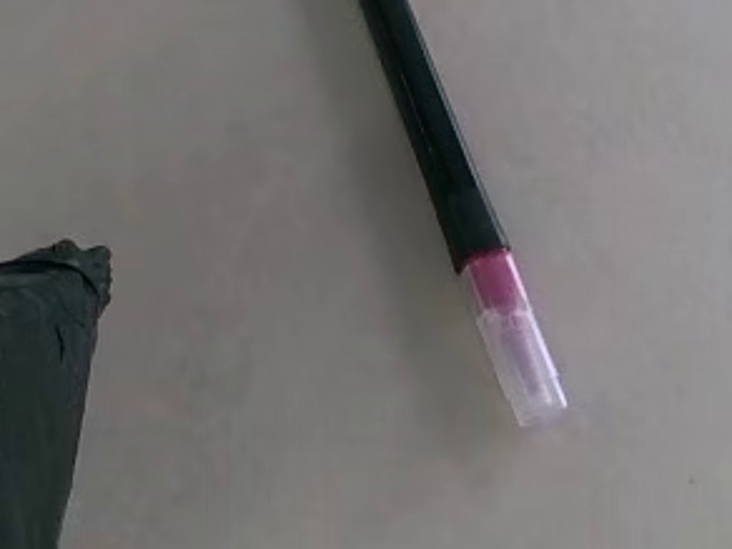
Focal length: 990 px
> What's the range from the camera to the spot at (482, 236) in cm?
18.8 centimetres
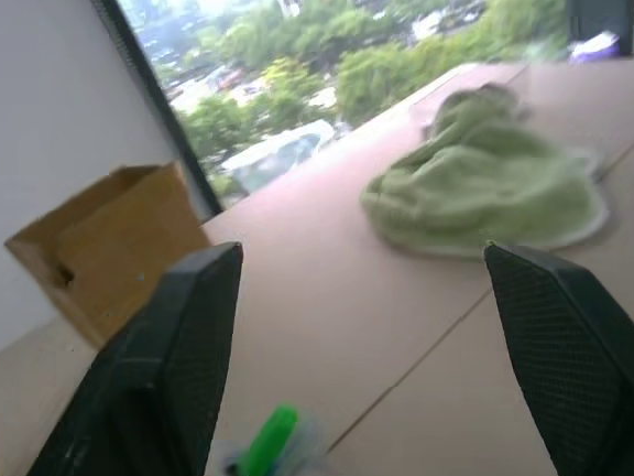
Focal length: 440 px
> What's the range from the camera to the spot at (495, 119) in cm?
42.4 centimetres
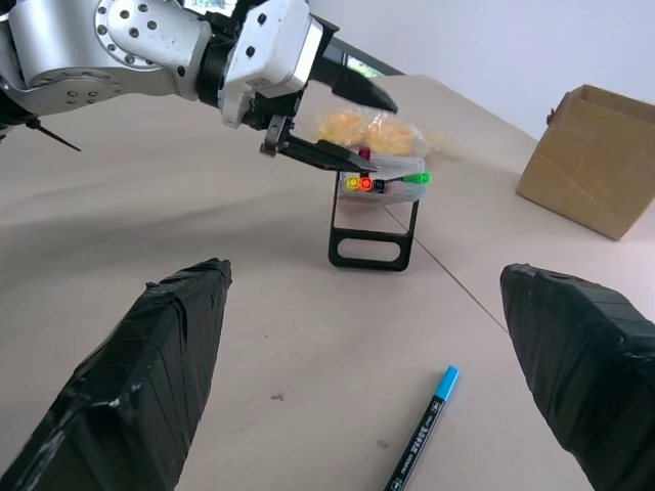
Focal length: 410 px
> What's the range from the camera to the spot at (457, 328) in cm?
33.8 centimetres
